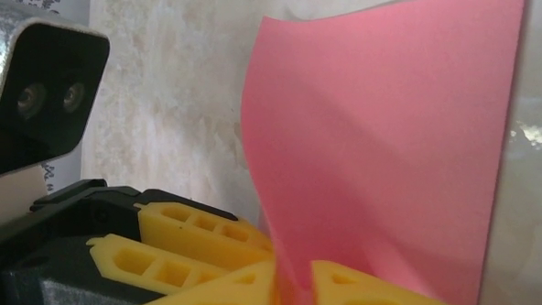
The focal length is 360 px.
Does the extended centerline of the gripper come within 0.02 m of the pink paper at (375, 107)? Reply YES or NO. NO
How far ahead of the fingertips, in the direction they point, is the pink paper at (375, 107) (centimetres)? Roughly 4 cm.
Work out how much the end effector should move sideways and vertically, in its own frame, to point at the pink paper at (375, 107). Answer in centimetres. Right: 3 cm / up: 3 cm.
